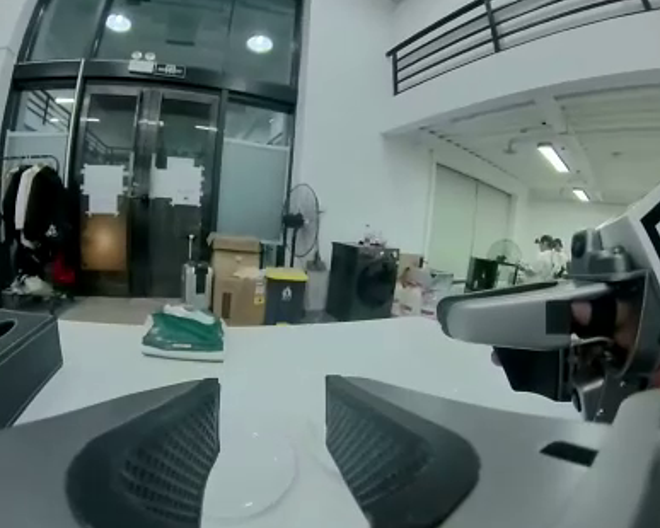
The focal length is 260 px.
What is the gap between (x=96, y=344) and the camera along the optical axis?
366mm

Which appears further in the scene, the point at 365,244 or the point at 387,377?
the point at 365,244

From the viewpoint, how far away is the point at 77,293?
2.021 meters

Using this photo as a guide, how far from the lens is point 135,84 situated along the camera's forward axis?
6.349ft

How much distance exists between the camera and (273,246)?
3.256 m

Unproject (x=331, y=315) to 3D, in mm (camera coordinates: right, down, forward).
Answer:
(28, 597, 2952)

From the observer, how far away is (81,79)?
154.3cm

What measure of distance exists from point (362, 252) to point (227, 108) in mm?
2306

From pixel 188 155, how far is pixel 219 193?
56.1cm

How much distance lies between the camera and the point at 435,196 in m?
4.069

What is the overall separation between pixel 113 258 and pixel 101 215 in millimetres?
500

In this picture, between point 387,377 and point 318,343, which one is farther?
point 318,343

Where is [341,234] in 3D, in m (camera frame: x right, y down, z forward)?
(0.154, -0.371, 3.235)

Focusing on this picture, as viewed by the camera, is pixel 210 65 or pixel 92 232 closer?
pixel 92 232

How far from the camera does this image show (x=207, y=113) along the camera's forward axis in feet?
8.022

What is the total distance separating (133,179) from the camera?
7.092ft

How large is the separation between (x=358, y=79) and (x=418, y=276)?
9.162 feet

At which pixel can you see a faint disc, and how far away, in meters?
(246, 476), 0.229 meters
